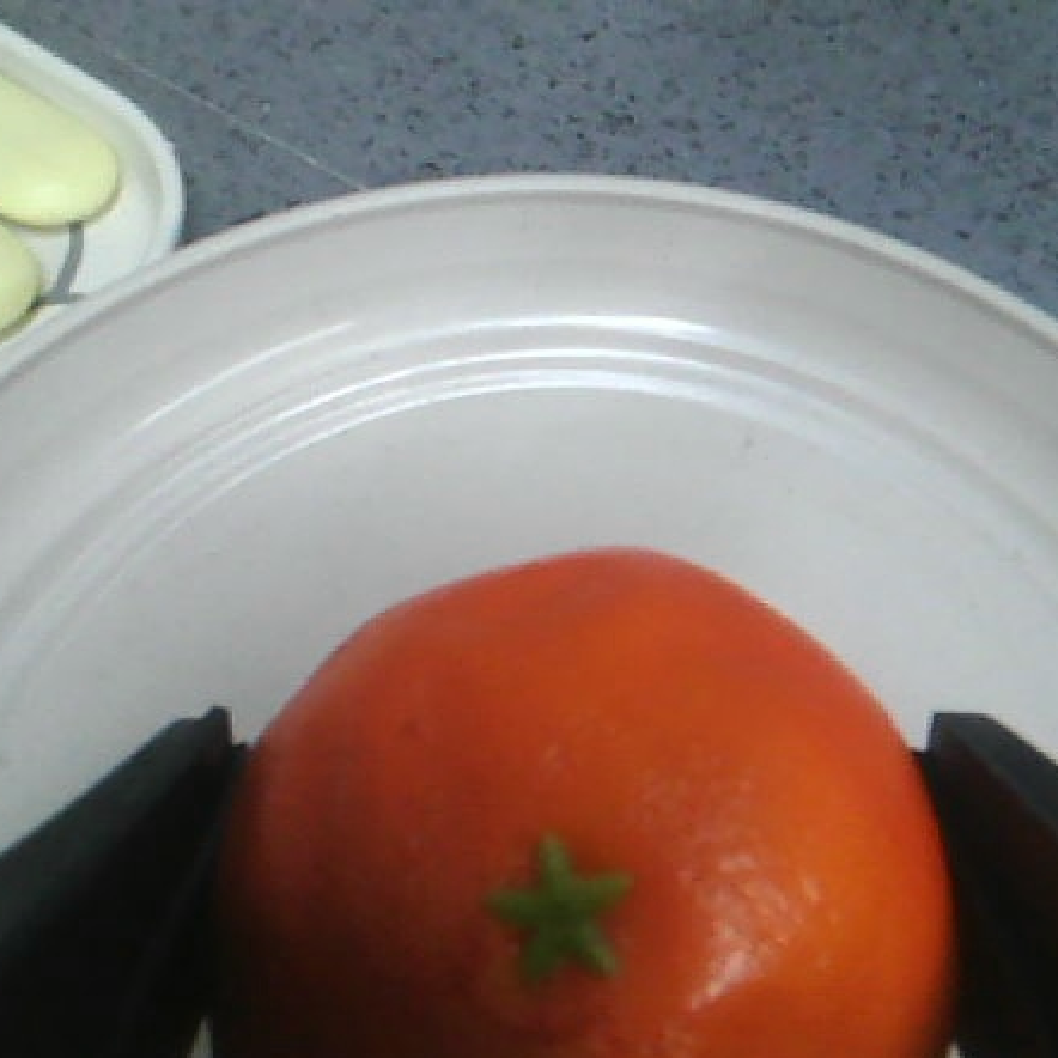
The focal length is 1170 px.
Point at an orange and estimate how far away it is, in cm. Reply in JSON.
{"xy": [585, 874], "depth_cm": 8.2}
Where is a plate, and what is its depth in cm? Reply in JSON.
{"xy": [377, 396], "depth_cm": 16.8}
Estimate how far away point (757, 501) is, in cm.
17.0
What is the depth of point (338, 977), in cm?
8.5
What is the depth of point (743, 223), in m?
0.169
